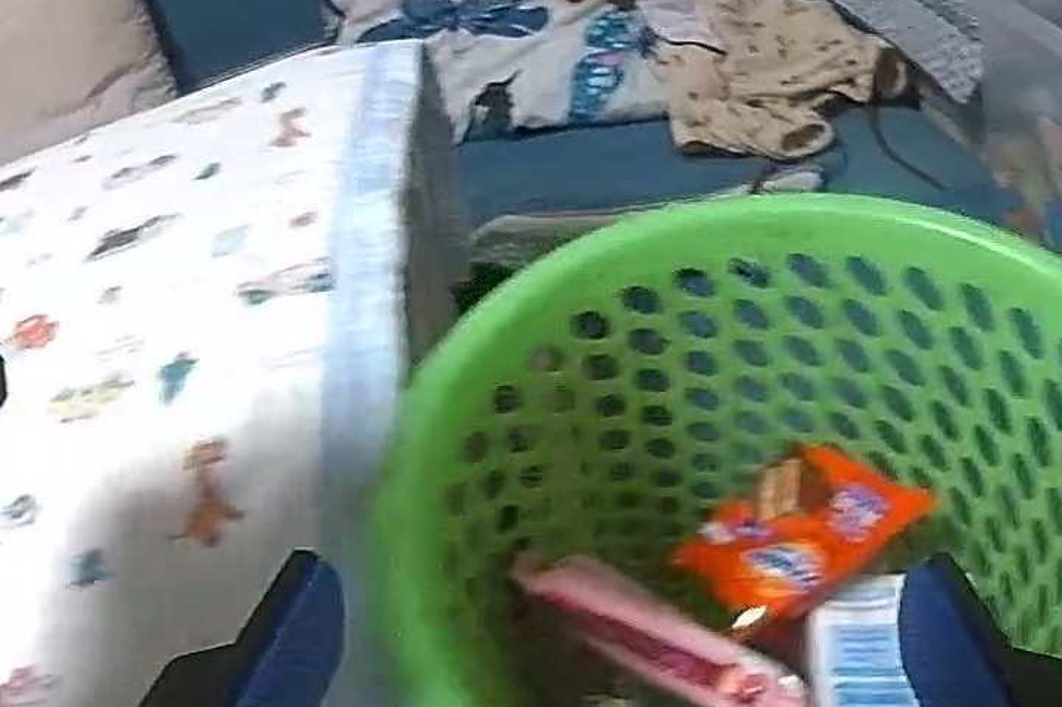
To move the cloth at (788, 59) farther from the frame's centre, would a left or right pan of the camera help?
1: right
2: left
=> 2: left
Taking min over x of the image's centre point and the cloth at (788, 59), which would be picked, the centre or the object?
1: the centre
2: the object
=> 1: the centre
